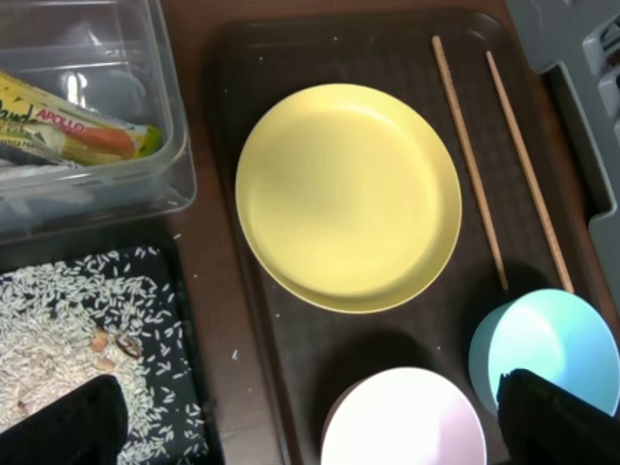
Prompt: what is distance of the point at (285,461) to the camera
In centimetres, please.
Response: 31.8 centimetres.

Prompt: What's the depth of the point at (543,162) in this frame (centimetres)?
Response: 42.1 centimetres.

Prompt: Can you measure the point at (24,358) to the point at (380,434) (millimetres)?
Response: 254 millimetres.

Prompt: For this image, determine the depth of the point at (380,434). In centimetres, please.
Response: 33.1 centimetres.

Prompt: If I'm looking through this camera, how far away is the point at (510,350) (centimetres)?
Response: 37.2 centimetres.

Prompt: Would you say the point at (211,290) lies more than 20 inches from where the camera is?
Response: No.

